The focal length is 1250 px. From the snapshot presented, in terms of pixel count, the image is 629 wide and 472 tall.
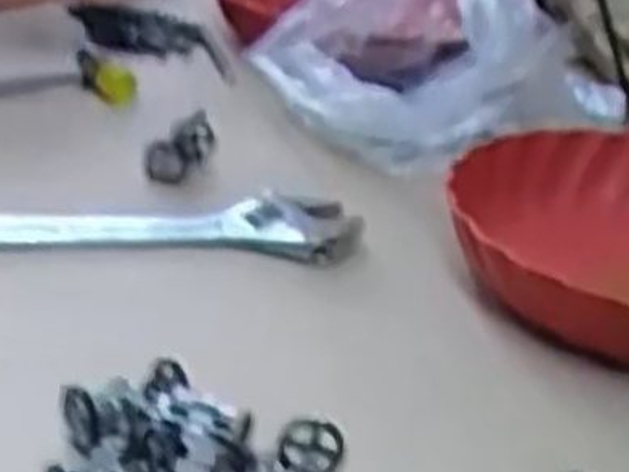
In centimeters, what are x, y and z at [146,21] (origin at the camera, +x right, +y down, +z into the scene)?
(-12.8, -16.4, 97.1)

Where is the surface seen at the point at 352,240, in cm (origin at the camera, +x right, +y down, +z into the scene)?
(2.1, 0.2, 68.1)

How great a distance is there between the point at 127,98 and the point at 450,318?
0.311 meters

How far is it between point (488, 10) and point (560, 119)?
0.088 metres

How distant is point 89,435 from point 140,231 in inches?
7.80

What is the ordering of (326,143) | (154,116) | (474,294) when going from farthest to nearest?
(154,116)
(326,143)
(474,294)

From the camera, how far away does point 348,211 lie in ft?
2.353

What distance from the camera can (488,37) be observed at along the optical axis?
0.827m

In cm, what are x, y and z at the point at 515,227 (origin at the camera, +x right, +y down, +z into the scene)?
(11.8, -0.5, 73.0)

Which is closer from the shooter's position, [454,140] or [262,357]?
[262,357]

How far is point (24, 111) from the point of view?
32.68 inches

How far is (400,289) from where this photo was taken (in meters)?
0.662

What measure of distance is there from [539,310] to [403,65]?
0.347 metres

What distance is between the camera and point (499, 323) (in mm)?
631

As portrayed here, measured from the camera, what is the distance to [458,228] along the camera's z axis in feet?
2.110

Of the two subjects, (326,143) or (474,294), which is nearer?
(474,294)

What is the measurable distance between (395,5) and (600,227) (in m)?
0.257

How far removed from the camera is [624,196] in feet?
2.513

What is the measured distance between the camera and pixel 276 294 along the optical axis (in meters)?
0.679

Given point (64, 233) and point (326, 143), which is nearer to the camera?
point (64, 233)

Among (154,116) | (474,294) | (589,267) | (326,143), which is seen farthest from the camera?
(154,116)

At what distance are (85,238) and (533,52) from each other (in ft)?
1.019

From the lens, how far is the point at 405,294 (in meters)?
0.658
